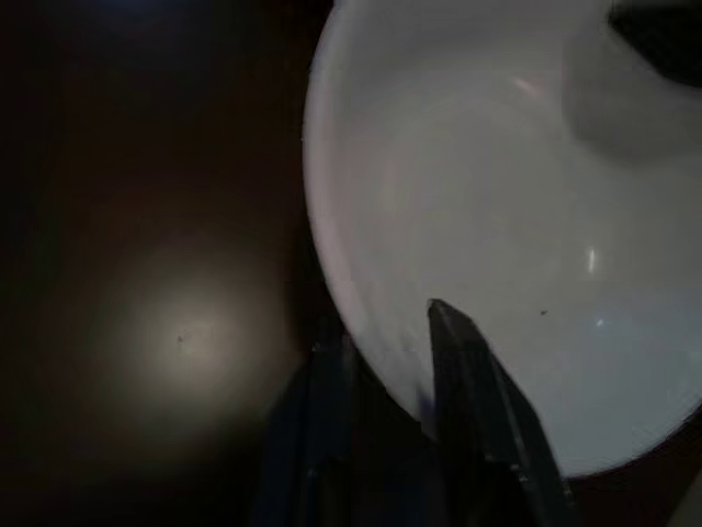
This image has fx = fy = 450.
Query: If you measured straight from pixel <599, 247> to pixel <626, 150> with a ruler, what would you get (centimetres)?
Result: 3.7
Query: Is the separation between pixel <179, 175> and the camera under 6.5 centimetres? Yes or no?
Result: no
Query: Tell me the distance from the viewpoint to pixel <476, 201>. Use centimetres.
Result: 14.6
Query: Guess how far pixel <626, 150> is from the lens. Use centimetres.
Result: 16.0
